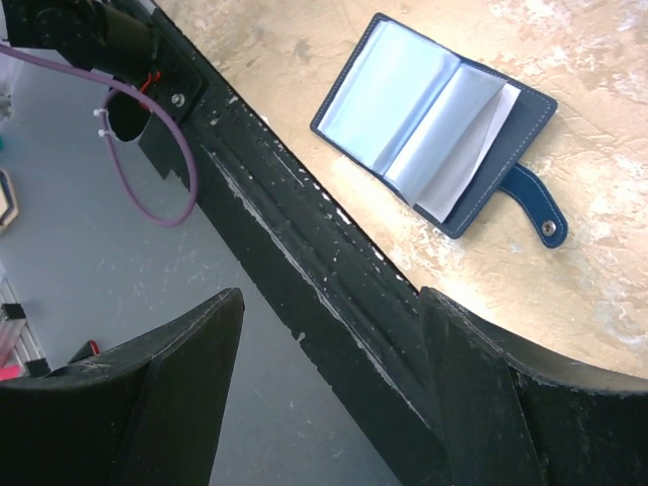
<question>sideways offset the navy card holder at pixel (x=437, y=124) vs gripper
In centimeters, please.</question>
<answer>right: 7.3</answer>
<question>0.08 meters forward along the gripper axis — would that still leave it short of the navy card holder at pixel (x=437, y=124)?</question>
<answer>yes</answer>
